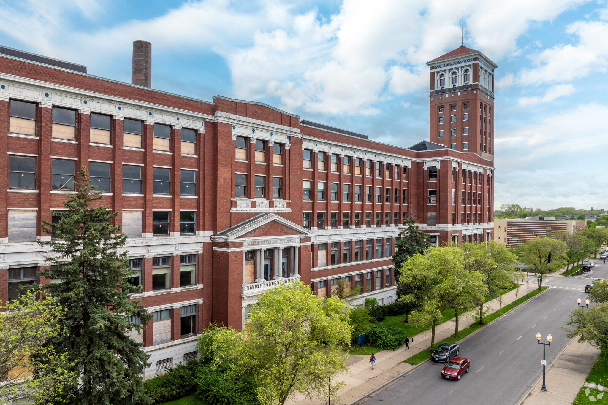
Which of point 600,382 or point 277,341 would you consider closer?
point 277,341

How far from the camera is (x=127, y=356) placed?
2077 cm

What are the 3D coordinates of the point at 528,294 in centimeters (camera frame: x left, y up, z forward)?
(-3724, -1519, 6391)

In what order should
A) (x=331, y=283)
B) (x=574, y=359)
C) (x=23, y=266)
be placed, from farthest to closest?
(x=331, y=283), (x=574, y=359), (x=23, y=266)

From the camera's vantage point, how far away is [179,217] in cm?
3166

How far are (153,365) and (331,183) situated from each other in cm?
2836

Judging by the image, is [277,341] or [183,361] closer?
[277,341]

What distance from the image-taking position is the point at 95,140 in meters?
27.5

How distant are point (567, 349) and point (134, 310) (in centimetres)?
4082

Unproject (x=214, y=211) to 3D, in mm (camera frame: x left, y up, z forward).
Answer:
(7840, -829, 33688)

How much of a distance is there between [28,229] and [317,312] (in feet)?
62.6

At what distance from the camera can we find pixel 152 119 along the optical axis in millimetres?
30156

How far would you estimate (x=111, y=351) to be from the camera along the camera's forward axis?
1955 centimetres

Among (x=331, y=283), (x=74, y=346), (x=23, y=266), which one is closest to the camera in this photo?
(x=74, y=346)

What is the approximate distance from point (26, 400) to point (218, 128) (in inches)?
888

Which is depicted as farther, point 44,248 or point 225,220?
point 225,220

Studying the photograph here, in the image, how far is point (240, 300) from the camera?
3259 cm

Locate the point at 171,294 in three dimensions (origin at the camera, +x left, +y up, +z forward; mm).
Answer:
(10609, -7325, 30812)

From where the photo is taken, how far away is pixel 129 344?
20.8m

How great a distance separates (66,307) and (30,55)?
18.8 metres

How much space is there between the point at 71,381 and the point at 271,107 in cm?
2768

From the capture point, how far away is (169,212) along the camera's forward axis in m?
31.6

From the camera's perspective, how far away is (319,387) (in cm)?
2266
